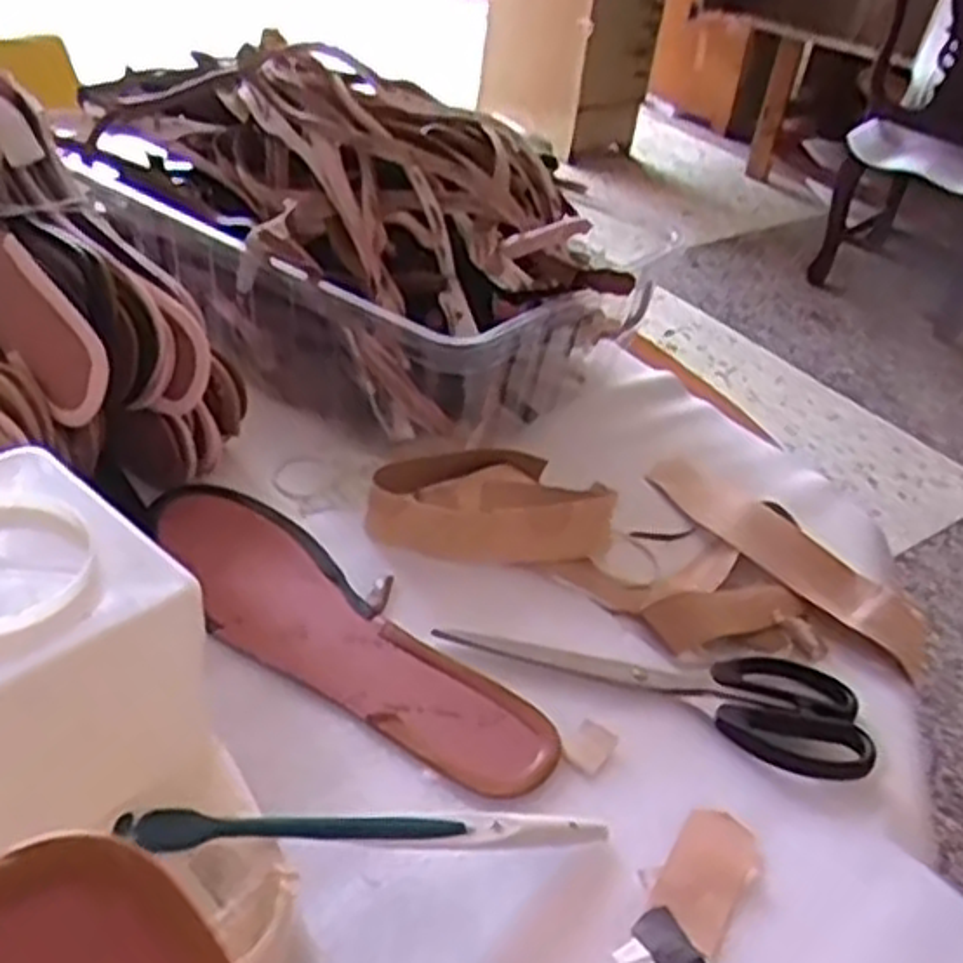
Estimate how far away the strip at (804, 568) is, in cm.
57.6
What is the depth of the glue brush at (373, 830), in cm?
36.4
